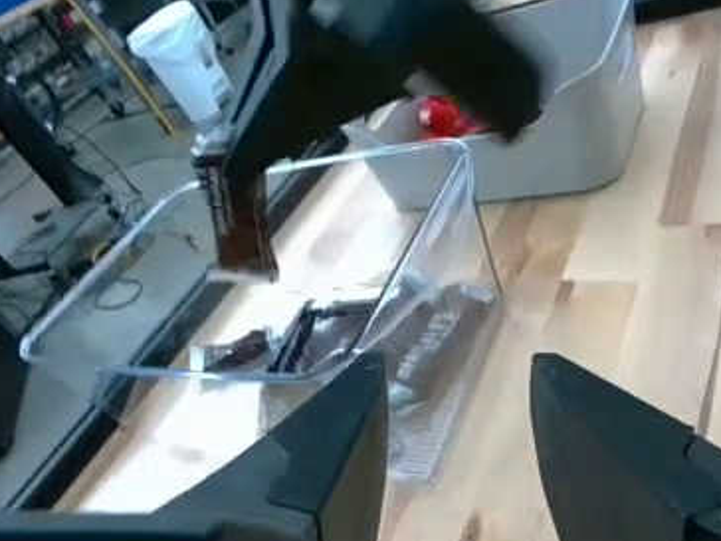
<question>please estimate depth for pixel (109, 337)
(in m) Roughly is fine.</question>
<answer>0.43m</answer>
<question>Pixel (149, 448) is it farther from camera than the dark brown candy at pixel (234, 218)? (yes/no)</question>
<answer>yes</answer>
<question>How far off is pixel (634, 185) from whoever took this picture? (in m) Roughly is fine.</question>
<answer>0.39m</answer>
